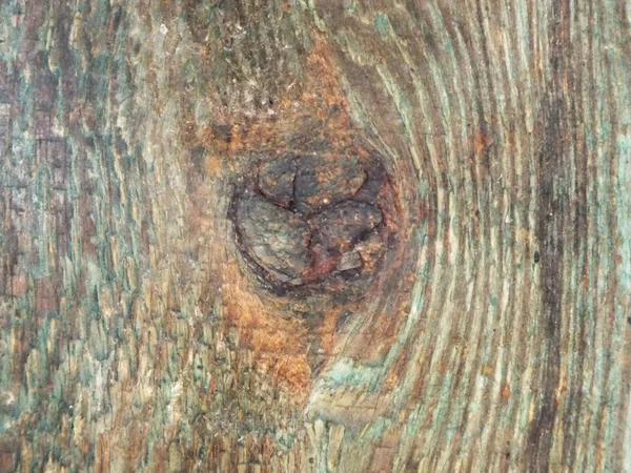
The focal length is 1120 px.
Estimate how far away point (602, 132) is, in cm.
17.3
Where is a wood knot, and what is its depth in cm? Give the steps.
Position in the image: (314, 220)
Edges: (235, 224), (390, 218)
Size in pixels = √((390 − 235)² + (224 − 218)²) = 155 px
Actual size ≈ 2.5 cm
Distance from the camera = focal length × actual size / size in pixels = 1120 × 2.5 / 155 = 18.1 cm
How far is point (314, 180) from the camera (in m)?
0.18
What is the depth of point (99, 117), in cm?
17.7
